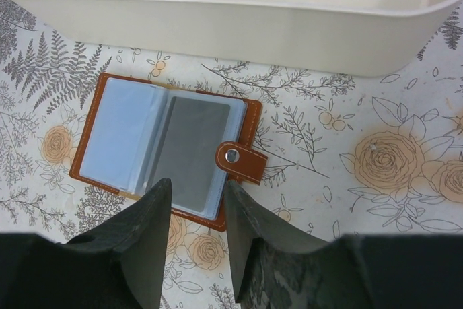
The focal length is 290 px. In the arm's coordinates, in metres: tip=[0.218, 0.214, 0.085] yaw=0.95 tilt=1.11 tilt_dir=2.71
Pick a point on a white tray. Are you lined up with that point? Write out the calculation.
White tray: pixel (347, 32)
Where the gripper would land if lowered vertically: (236, 194)
Offset right in the image ≈ 0.080 m
Offset up in the image ≈ 0.083 m
Image right, in the arm's axes = (cos(yaw), sin(yaw)) = (cos(0.95), sin(0.95)) = (0.582, 0.813)
Image up, in the arm's axes = (-sin(yaw), cos(yaw)) = (-0.813, 0.582)
Move = offset right × image right + offset up × image up = 0.080 × (0.582, 0.813) + 0.083 × (-0.813, 0.582) = (-0.021, 0.113) m
New position = tip + move = (0.218, 0.214) + (-0.021, 0.113) = (0.197, 0.327) m
Length of the move = √((-0.021)² + 0.113²) = 0.115 m
Lined up (within 0.02 m)? 0.115 ≥ 0.02, so no
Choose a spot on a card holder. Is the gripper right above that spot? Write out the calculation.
Card holder: pixel (165, 132)
Where the gripper would land if lowered vertically: (236, 194)
Offset right in the image ≈ -0.055 m
Offset up in the image ≈ 0.051 m
Image right, in the arm's axes = (cos(yaw), sin(yaw)) = (cos(0.95), sin(0.95)) = (0.582, 0.813)
Image up, in the arm's axes = (-sin(yaw), cos(yaw)) = (-0.813, 0.582)
Move = offset right × image right + offset up × image up = -0.055 × (0.582, 0.813) + 0.051 × (-0.813, 0.582) = (-0.073, -0.015) m
New position = tip + move = (0.218, 0.214) + (-0.073, -0.015) = (0.145, 0.199) m
Length of the move = √((-0.073)² + (-0.015)²) = 0.075 m
Lined up (within 0.02 m)? 0.075 ≥ 0.02, so no
